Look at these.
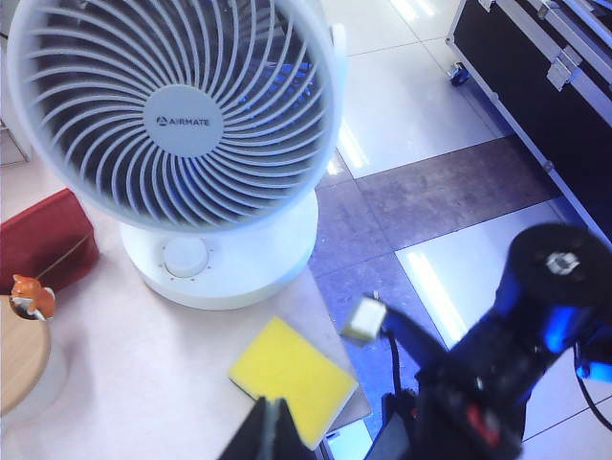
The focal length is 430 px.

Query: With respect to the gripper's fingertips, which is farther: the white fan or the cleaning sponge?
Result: the cleaning sponge
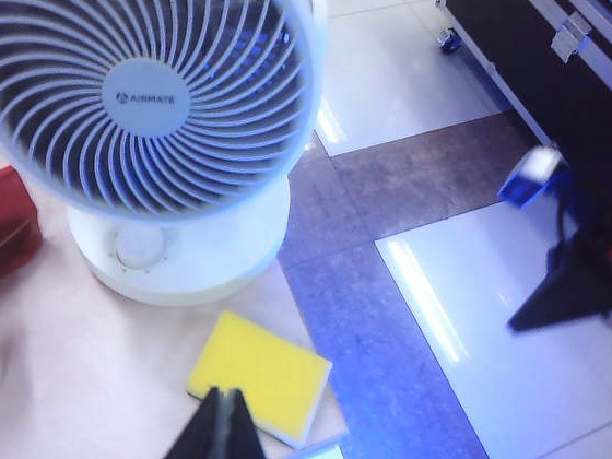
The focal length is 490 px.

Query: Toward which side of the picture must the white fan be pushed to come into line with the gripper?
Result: right
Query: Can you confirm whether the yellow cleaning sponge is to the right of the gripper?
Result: yes
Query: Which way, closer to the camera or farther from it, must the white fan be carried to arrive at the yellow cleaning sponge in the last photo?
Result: farther
